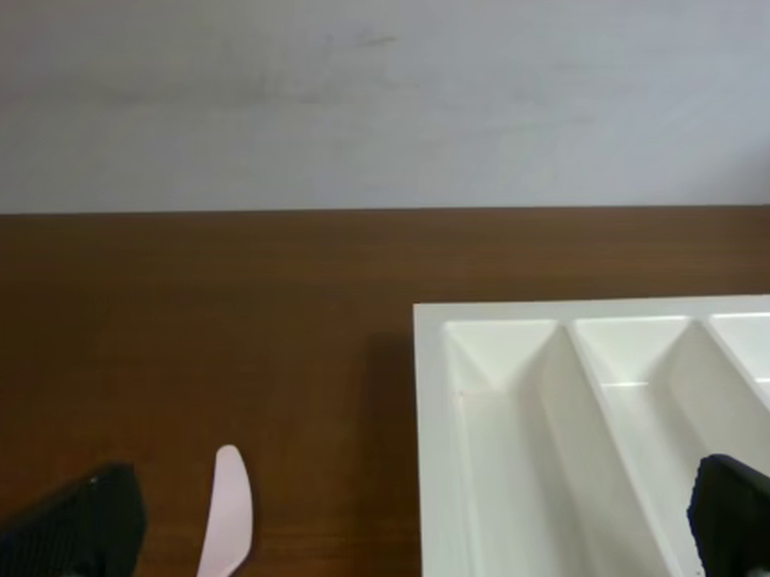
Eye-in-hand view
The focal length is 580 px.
**Question:** Please report the left/right offset of the tray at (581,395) from the gripper. Round it. Tell me briefly.
**Answer:** About 9 centimeters to the right, I think.

**Question:** How far is the tray in front of your fingers, counting only the gripper's forward direction? Round it. Tell me briefly.
**Answer:** About 19 centimeters, forward only.

